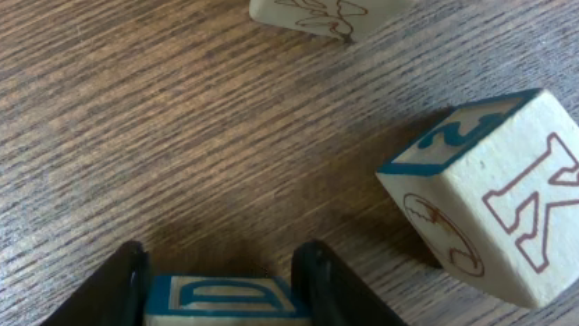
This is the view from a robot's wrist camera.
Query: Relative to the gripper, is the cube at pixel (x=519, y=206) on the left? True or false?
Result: false
